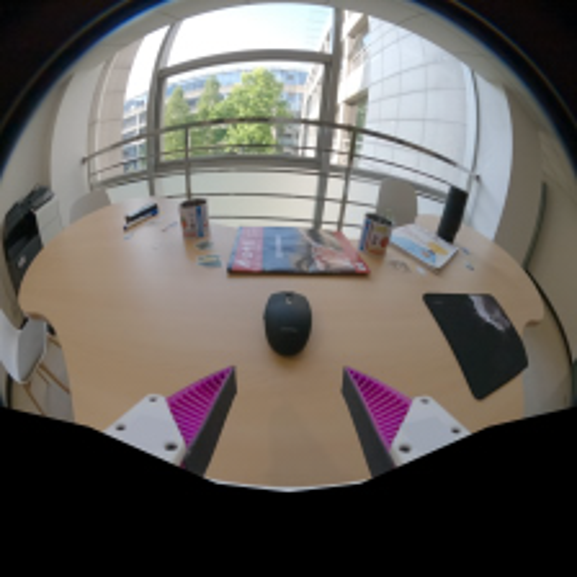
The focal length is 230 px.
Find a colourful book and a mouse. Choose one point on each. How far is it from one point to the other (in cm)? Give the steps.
Colourful book: pixel (256, 248), depth ≈ 47.6 cm
Mouse: pixel (287, 315), depth ≈ 28.1 cm
Gap in the image plane ≈ 13.7 cm
Depth gap = 47.6 − 28.1 = 19.5 cm
Total distance = √(gap in the image plane² + depth gap²) = √(13.7² + 19.5²) = 23.8 cm
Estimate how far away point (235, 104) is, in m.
1.283
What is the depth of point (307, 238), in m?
0.532
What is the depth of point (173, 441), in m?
0.065
